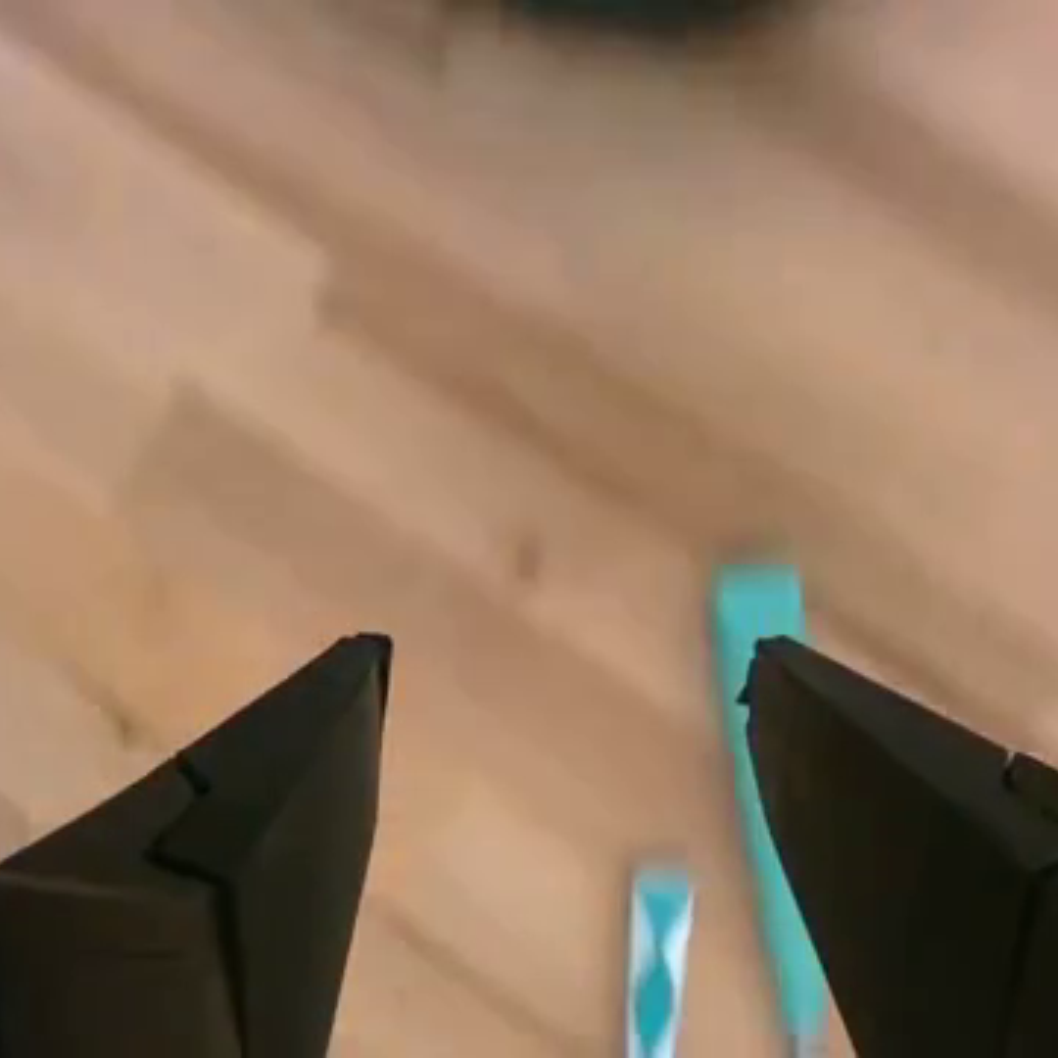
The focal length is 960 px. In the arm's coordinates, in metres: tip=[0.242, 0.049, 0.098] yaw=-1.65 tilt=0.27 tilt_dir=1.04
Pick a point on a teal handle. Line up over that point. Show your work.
Teal handle: at (756, 589)
Going straight down, the gripper lands at: (665, 498)
Offset right in the picture ~ 0.021 m
Offset up in the picture ~ -0.018 m
Picture right, in the arm's axes = (cos(yaw), sin(yaw)) = (cos(-1.65), sin(-1.65)) = (-0.079, -0.997)
Picture up, in the arm's axes = (-sin(yaw), cos(yaw)) = (0.997, -0.079)
Move = offset right * picture right + offset up * picture up = 0.021 * (-0.079, -0.997) + (-0.018) * (0.997, -0.079) = (-0.020, -0.020) m
Goal = tip + move = (0.242, 0.049) + (-0.020, -0.020) = (0.222, 0.029) m
Length of the move = sqrt((-0.020)**2 + (-0.020)**2) = 0.028 m
Lined up before the move (within 0.02 m)? 0.028 >= 0.02, so no
